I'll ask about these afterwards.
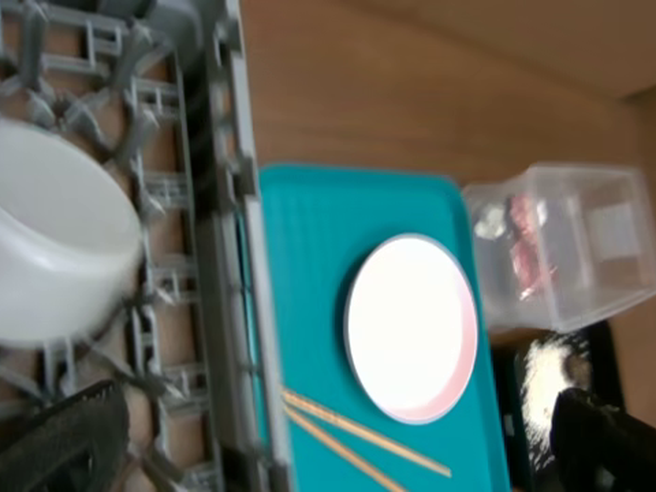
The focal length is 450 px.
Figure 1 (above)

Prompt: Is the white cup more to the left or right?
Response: left

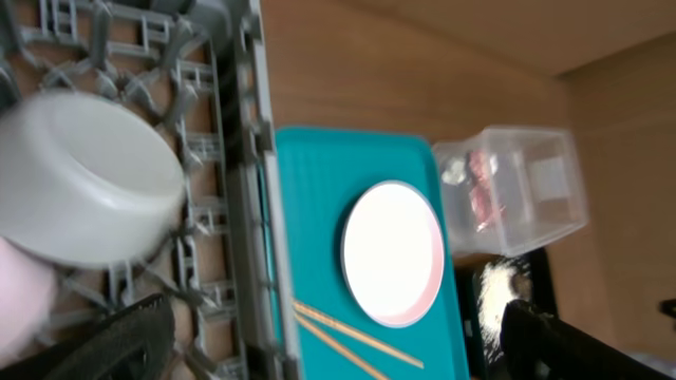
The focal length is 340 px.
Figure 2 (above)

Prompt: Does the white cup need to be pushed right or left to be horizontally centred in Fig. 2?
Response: right

